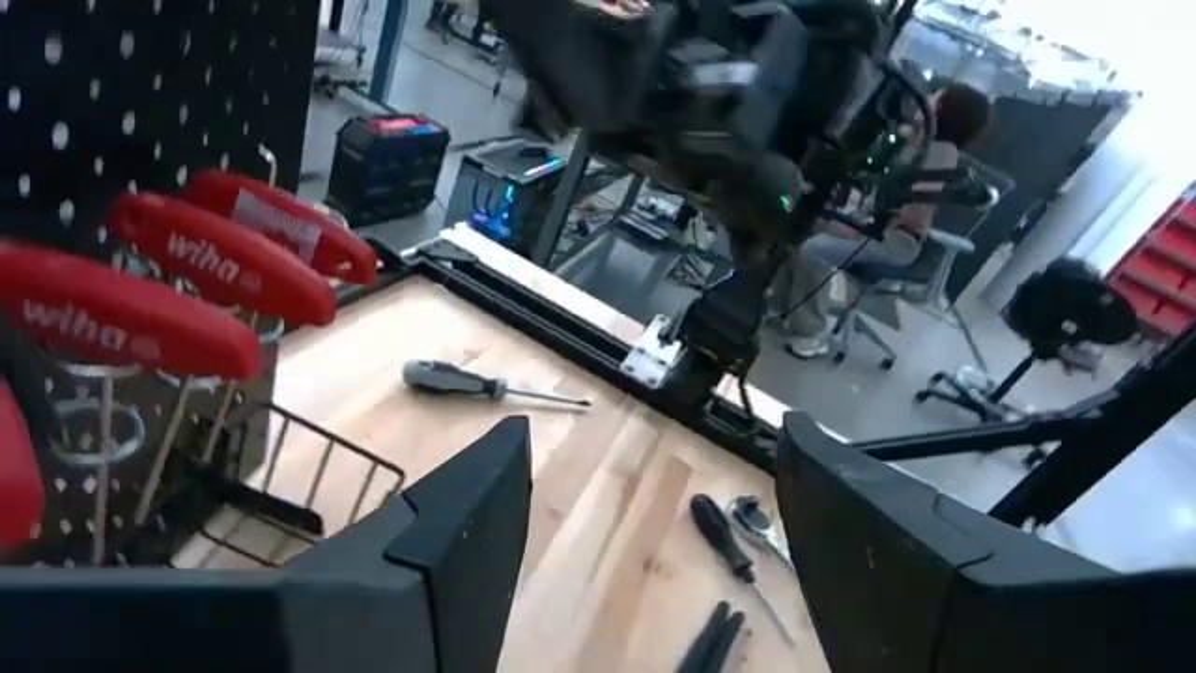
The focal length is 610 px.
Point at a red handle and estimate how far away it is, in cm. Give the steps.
Pixel: (238, 197)
Edges: (198, 173), (376, 272)
Apparent span = √((376 - 198)² + (272 - 173)²) = 204 px
Physical span ≈ 7.5 cm
Depth = focal length × physical span / apparent span = 610 × 7.5 / 204 = 22.4 cm
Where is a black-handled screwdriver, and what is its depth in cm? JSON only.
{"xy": [434, 376], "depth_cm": 57.5}
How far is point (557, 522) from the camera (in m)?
0.520
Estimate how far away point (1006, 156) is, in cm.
457.5
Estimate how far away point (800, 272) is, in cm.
309.9
